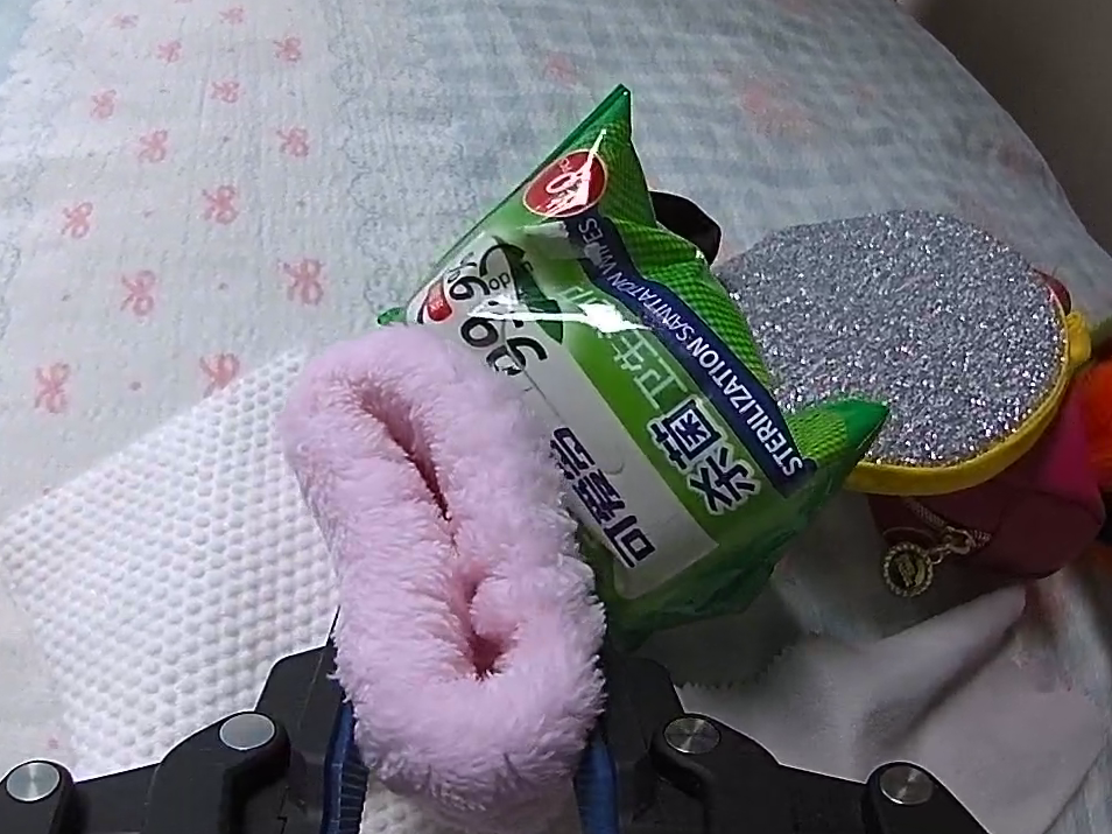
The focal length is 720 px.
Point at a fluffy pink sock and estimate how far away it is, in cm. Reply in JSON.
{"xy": [461, 568], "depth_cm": 9.3}
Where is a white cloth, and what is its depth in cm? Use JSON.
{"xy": [192, 545], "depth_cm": 15.2}
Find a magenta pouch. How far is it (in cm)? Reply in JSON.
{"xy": [997, 521], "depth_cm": 14.1}
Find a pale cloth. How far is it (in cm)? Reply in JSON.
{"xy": [938, 708], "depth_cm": 14.1}
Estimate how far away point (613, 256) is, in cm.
11.9
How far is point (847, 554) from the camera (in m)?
0.167
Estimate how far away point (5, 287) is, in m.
0.180
